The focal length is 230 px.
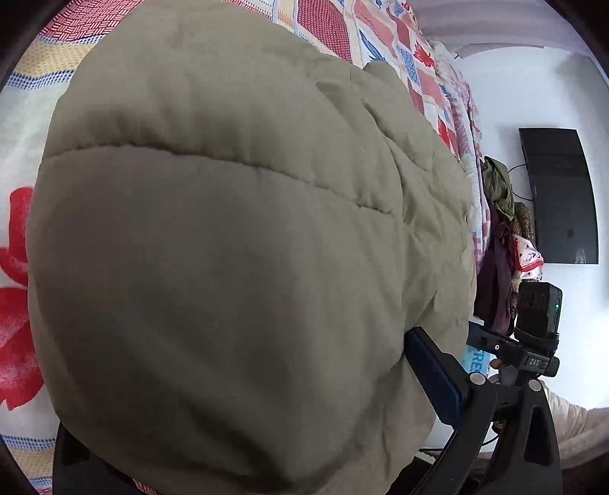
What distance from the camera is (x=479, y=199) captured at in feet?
2.233

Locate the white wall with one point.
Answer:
[533,91]

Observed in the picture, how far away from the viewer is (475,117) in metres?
0.750

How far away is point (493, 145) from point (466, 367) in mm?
1194

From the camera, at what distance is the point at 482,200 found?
0.685 metres

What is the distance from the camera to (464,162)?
70.2cm

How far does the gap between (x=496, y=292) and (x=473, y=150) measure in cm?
55.6

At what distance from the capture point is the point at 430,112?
1.419ft

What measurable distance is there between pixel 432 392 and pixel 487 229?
88.5 centimetres

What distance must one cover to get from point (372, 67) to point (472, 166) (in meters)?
0.812

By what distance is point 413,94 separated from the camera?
0.367 m

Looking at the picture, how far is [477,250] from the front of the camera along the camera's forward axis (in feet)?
2.257

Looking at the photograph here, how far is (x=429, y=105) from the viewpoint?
0.431 m

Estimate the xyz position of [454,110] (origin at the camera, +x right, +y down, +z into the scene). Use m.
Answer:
(0.612, -0.621, 0.681)

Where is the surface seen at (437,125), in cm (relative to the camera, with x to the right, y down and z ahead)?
(32.1, -33.2, 44.5)

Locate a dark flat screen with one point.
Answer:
(557,194)
